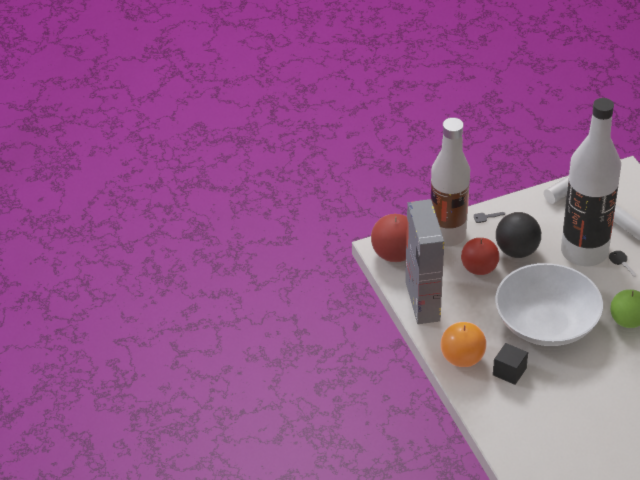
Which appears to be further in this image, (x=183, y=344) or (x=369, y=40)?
(x=369, y=40)

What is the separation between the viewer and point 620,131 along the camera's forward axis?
12.616ft

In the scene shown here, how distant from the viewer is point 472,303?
2.65 m

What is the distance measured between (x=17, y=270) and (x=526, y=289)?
132.1cm

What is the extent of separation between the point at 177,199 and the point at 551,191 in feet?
3.77

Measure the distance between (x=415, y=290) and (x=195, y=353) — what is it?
2.964ft

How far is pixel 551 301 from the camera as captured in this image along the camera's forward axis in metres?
2.64

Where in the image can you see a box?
(424,261)

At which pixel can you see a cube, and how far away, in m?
(510, 363), 2.510 m

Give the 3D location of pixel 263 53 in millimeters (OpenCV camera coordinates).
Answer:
(-134, -442, 4065)

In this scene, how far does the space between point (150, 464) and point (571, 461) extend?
1029 millimetres

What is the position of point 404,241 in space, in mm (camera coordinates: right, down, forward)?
(131, 2, 2666)

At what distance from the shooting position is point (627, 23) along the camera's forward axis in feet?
13.53

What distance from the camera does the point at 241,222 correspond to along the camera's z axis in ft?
12.00

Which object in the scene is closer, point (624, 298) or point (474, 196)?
point (624, 298)

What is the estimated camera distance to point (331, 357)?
11.092 feet

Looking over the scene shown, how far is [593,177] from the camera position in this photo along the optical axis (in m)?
2.57

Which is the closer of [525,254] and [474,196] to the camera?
[525,254]

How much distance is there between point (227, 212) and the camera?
3.68 metres
